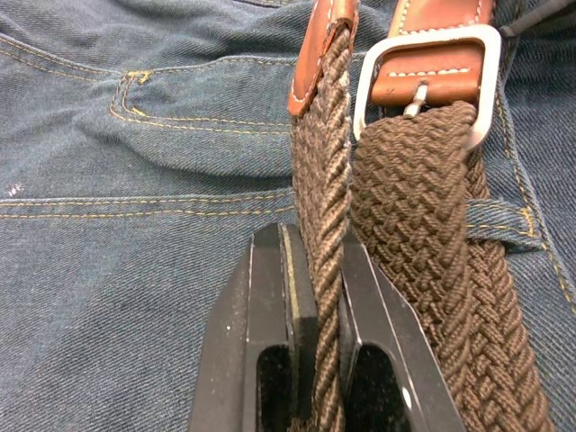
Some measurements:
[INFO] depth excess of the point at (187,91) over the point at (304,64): 7 centimeters
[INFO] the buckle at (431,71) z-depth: 11 centimeters
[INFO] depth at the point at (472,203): 9 centimeters
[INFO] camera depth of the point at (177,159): 14 centimeters
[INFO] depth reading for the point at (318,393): 6 centimeters
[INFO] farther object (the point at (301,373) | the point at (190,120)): the point at (190,120)
